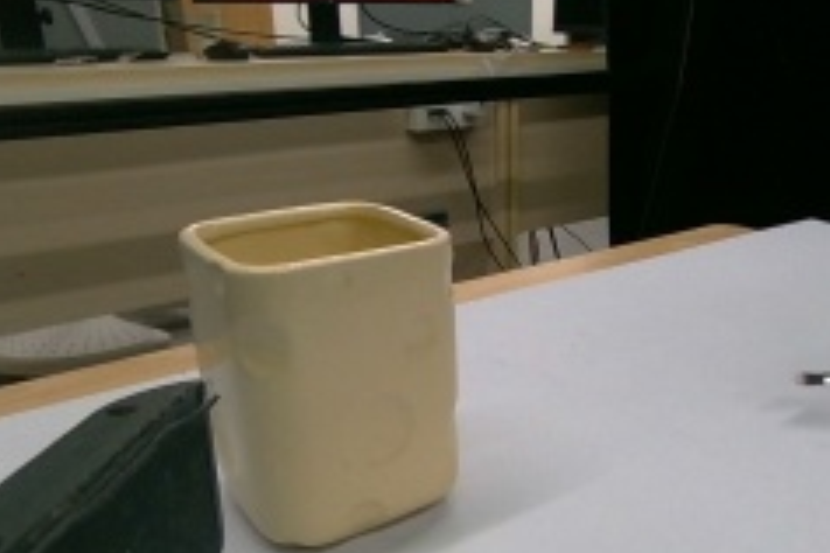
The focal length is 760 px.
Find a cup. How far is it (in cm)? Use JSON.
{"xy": [320, 281], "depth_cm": 23.8}
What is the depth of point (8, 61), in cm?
136.4
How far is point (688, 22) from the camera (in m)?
1.49
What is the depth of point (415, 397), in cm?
27.6
